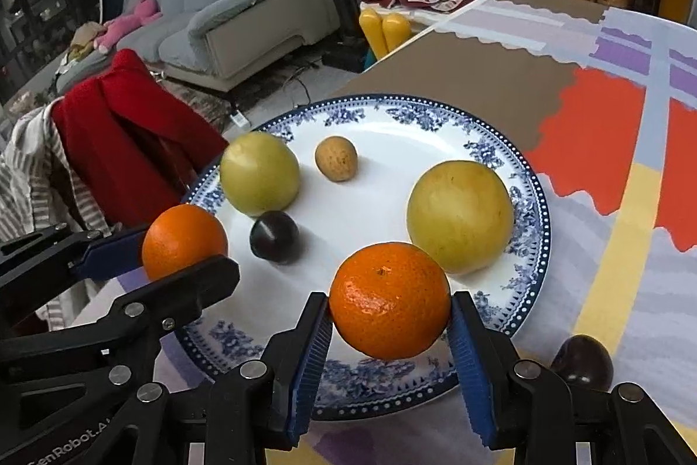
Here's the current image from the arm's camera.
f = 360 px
Query: What's nearer the camera in this picture, the desk at 677,305 or the small tan fruit at 335,159?
Result: the desk
Query: how wide would u say the small tan fruit at 335,159 is
Result: approx. 2.6 cm
Query: depth of the dark plum at 274,236
Result: approx. 17.3 cm
